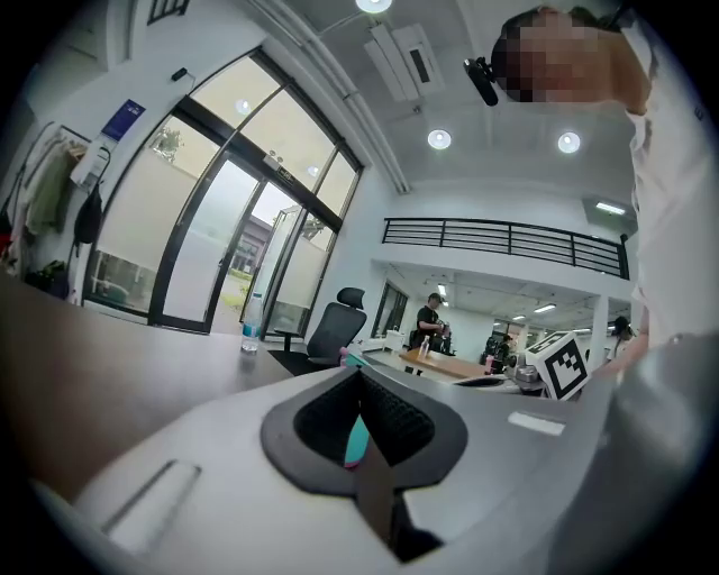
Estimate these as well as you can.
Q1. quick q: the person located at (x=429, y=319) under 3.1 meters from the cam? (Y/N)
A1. Y

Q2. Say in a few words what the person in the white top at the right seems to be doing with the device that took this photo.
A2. Holding or handling the gripper

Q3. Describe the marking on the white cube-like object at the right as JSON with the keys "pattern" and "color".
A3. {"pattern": "square fiducial marker", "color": "black and white"}

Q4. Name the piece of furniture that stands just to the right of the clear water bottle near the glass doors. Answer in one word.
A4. Chair

